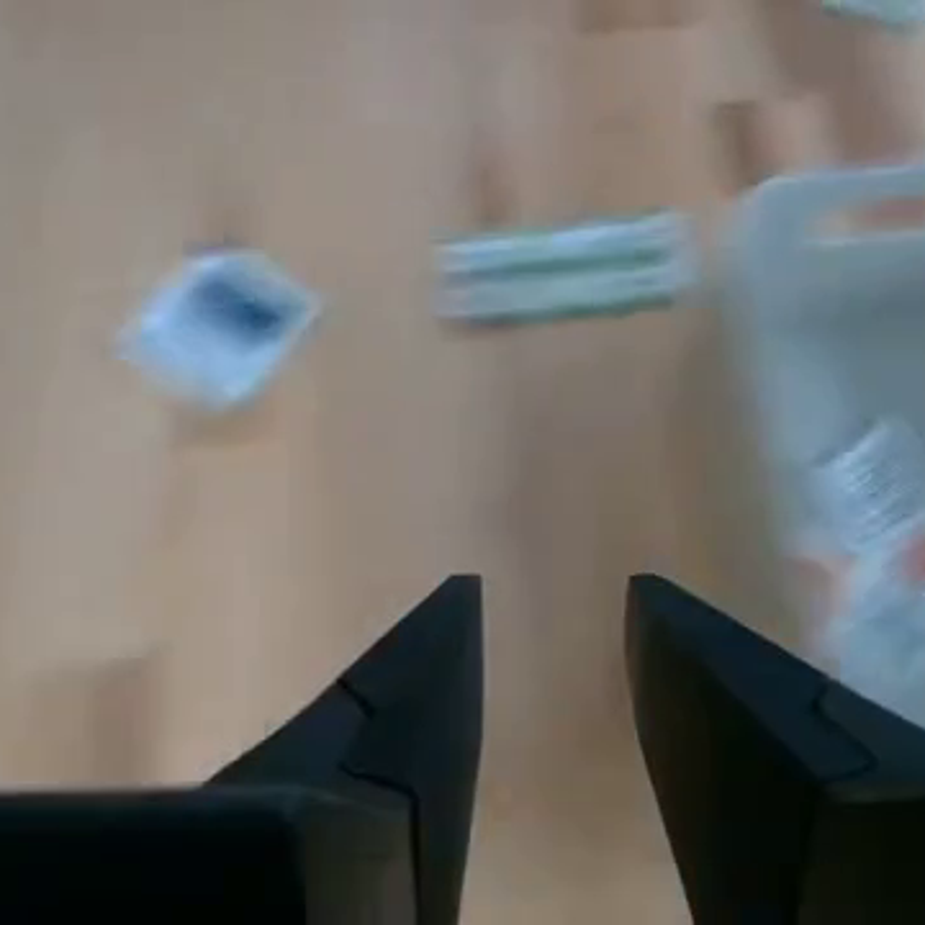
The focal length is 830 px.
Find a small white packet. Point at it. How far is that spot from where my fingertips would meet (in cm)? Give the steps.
Where the fingertips would meet: pixel (565, 605), depth ~ 10.9 cm
Small white packet: pixel (209, 337), depth ~ 29.4 cm
Forward = object depth - fingertip depth = 29.4 - 10.9 = 18.5 cm
Right of the fingertips ~ -10.8 cm
Down from the fingertips ~ -6.3 cm
Distance = sqrt(forward**2 + right**2 + down**2) = sqrt(18.5**2 + (-10.8)**2 + (-6.3)**2) = 22.3 cm
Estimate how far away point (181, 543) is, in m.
0.272
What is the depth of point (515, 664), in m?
0.264
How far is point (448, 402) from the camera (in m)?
0.290
